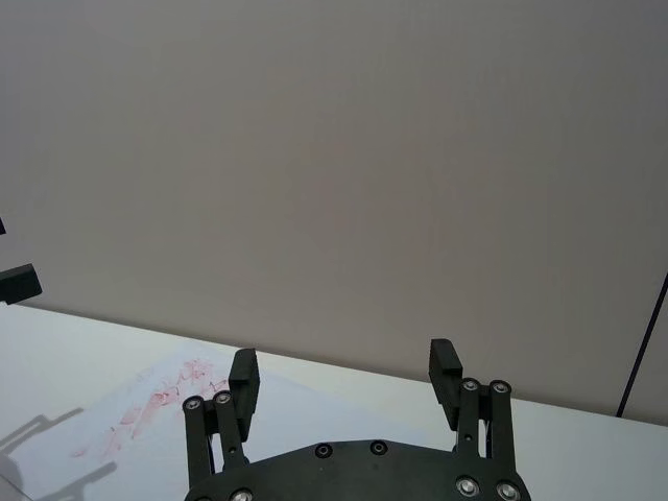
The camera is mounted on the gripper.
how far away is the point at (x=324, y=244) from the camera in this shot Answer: 0.430 m
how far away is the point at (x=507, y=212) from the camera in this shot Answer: 0.383 m
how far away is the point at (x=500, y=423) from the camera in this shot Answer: 0.130 m
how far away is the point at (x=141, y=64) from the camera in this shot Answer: 0.402 m
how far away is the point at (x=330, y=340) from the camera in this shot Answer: 0.467 m
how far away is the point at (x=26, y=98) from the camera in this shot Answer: 0.431 m
